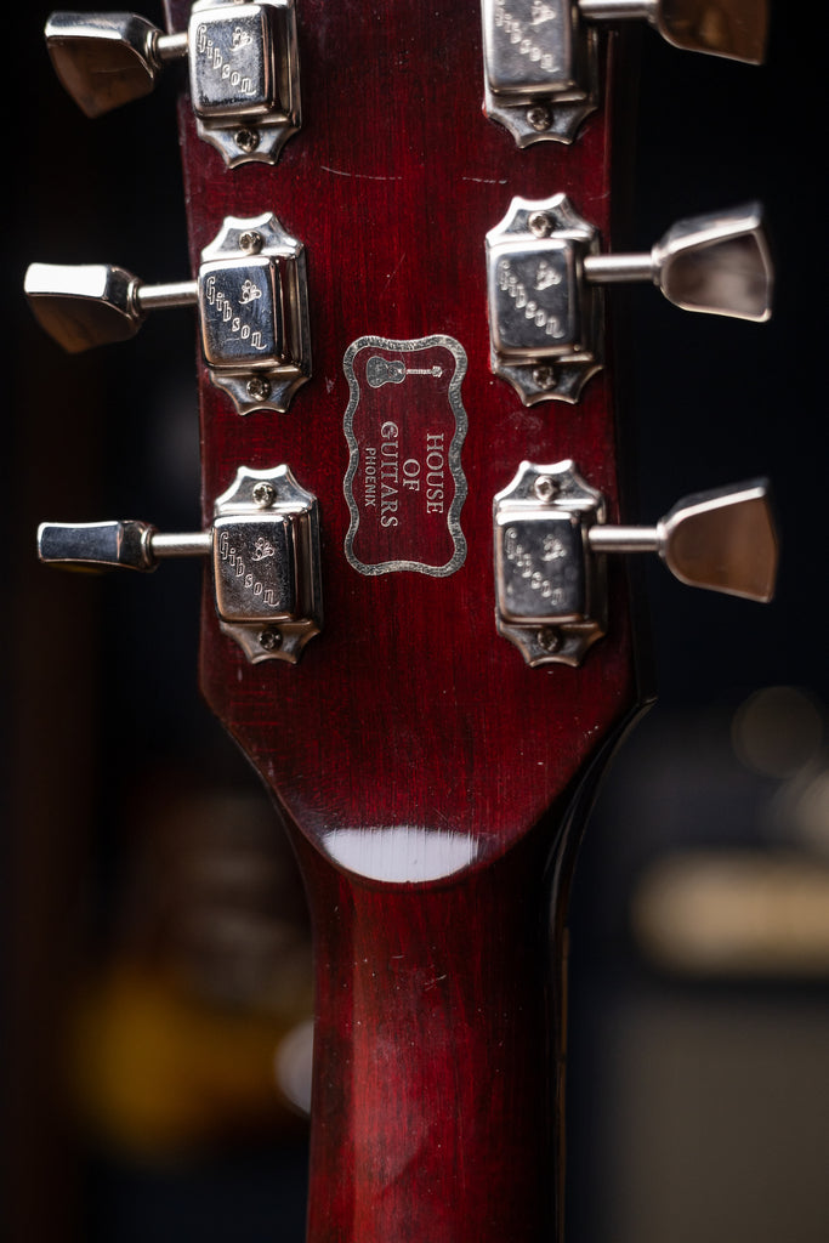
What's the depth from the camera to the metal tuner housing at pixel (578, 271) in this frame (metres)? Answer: approximately 0.337 metres
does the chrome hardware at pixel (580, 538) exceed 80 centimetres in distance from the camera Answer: no
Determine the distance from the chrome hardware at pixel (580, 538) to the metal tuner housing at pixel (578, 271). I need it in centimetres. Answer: approximately 4.3 centimetres
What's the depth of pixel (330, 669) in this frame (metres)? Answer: approximately 0.368 metres
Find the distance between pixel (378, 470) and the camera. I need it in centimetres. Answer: approximately 36.2 centimetres
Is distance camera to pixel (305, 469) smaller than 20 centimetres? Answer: no
